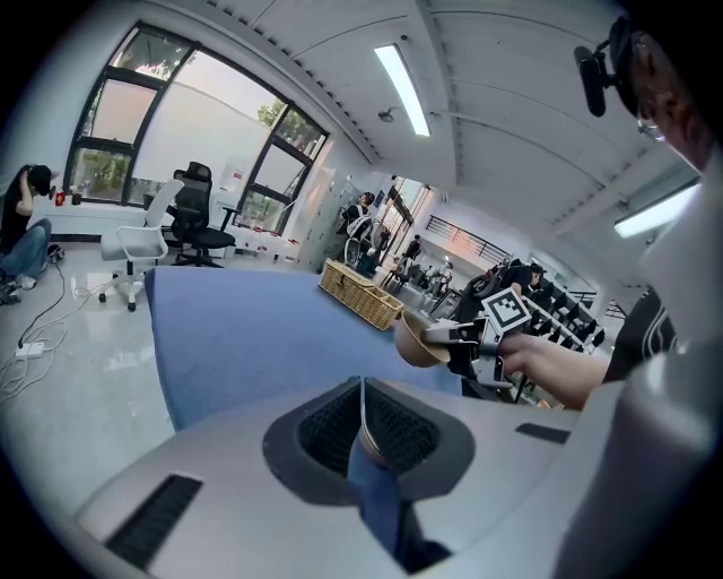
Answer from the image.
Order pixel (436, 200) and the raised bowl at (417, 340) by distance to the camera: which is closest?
Going with the raised bowl at (417, 340).
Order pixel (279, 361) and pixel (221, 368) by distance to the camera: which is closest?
Going with pixel (221, 368).
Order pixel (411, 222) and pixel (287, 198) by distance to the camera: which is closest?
Going with pixel (287, 198).
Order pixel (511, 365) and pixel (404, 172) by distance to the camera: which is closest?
Going with pixel (511, 365).
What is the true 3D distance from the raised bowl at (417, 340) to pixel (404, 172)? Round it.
Looks like 13 ft.
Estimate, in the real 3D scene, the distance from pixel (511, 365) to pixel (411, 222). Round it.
~16 ft
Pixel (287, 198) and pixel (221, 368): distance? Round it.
Estimated: 11 ft.
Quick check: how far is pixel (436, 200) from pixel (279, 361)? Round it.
It's about 17 ft.
